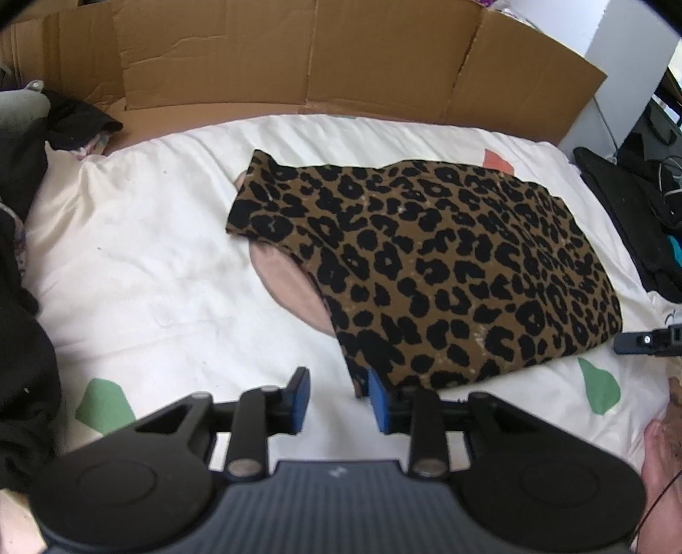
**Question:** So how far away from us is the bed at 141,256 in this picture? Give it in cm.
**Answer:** 21.5 cm

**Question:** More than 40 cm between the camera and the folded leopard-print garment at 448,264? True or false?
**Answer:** false

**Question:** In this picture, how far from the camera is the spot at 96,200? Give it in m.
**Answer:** 0.232 m

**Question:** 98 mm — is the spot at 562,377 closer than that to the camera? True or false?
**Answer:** false

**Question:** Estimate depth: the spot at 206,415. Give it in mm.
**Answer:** 86 mm

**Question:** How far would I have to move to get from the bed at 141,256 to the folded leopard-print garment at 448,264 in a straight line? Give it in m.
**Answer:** 0.236 m

